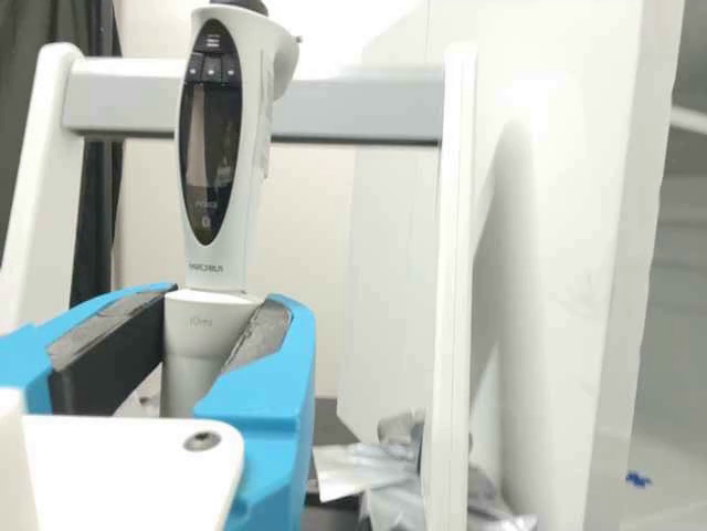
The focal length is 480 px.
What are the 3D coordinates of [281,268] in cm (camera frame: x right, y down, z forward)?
(-18.5, 0.7, 115.7)

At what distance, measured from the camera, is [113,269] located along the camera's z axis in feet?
3.886

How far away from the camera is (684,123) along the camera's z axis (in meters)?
0.293

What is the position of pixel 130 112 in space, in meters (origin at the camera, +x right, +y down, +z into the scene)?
(-0.150, -0.101, 0.322)

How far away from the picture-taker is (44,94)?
0.323 metres

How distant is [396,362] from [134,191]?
3.142ft

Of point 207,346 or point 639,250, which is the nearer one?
point 207,346

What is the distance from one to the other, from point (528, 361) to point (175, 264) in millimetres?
1022

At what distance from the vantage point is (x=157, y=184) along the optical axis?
117.0 cm

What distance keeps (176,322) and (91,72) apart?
0.284 metres

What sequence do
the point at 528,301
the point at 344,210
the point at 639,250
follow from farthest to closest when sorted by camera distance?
the point at 344,210 → the point at 528,301 → the point at 639,250

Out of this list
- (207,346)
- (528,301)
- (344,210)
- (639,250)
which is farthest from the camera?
(344,210)

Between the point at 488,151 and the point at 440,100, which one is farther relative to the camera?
the point at 488,151

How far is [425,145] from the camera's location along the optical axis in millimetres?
311

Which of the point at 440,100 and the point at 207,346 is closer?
the point at 207,346

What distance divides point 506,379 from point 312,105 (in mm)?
224

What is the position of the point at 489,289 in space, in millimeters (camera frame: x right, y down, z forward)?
(95, 17, 347)

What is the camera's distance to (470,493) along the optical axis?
303 mm

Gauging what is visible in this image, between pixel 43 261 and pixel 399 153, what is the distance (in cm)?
31.3

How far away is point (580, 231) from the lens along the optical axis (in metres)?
0.278

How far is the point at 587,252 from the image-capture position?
10.78 inches

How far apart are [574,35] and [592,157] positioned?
7.5 centimetres

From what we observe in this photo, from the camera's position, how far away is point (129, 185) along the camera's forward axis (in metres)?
1.171
